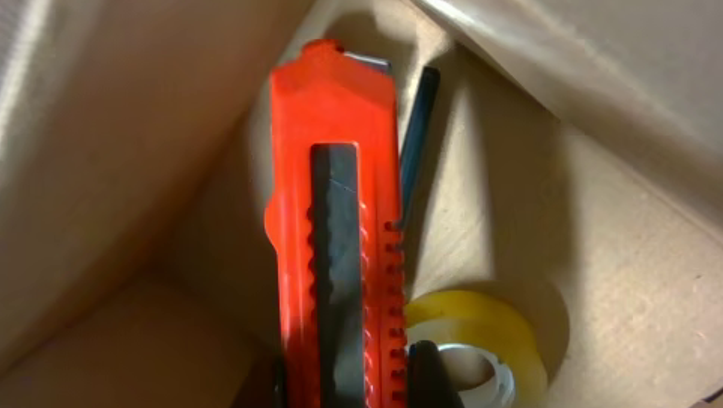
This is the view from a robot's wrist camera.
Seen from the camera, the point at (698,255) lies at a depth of 0.16 m.
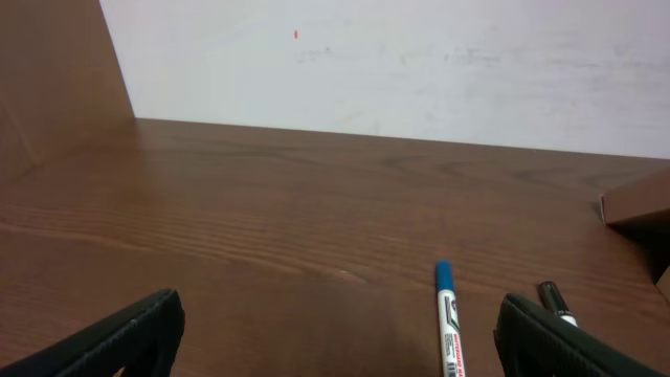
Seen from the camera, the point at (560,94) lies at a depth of 0.53 m.
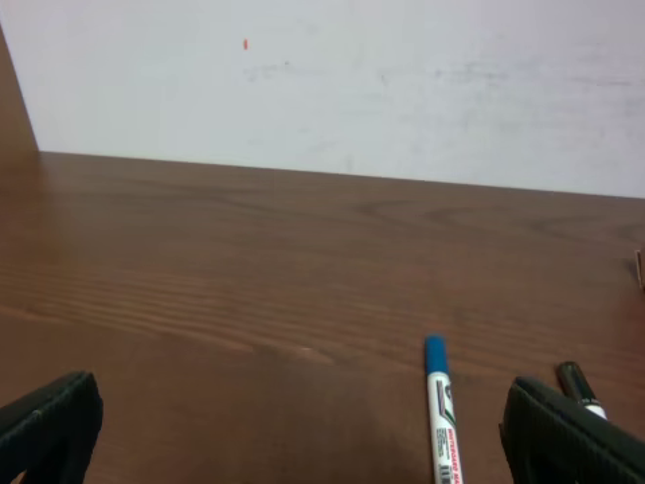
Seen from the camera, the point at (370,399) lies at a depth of 0.30 m.
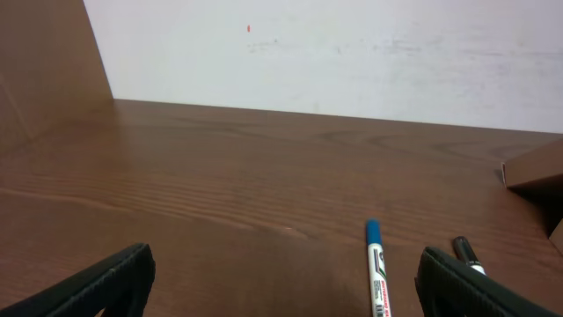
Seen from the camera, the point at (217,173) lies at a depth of 0.44 m.
